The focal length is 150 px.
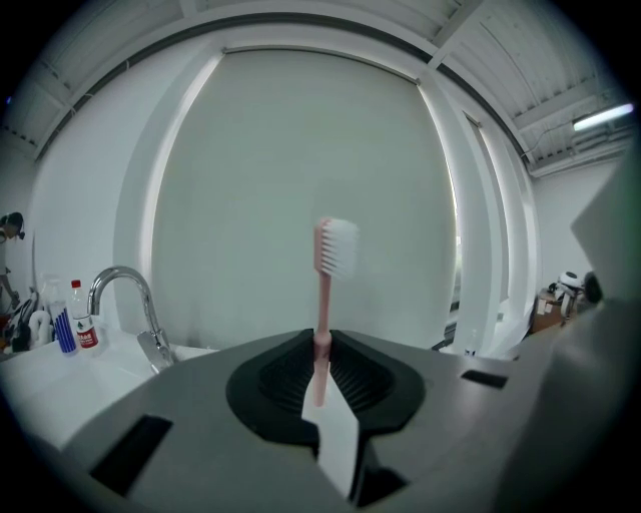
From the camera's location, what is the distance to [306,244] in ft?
1.73

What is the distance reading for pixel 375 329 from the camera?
0.60 meters

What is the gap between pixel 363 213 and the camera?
580mm

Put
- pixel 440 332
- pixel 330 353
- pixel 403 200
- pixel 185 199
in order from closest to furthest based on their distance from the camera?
pixel 330 353 → pixel 185 199 → pixel 403 200 → pixel 440 332

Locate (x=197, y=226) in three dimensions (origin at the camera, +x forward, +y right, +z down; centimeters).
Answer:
(44.1, -43.1, -10.4)

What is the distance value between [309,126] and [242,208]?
454mm

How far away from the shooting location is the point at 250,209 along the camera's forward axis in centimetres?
48.3

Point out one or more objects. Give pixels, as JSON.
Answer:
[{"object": "slim pink plastic toothbrush", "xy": [324, 300]}]

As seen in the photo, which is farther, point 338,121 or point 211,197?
point 338,121

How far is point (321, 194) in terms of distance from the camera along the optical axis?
0.54 metres

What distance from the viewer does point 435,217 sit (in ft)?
2.28

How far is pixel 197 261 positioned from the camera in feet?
1.44

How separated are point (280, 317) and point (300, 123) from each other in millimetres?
787

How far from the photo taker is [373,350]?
6.4 cm

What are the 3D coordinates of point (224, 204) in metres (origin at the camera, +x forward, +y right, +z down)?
(0.463, -0.335, -0.181)

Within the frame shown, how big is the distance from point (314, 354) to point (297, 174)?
570mm

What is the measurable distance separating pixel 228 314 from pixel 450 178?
1403 mm

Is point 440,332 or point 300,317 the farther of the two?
point 440,332
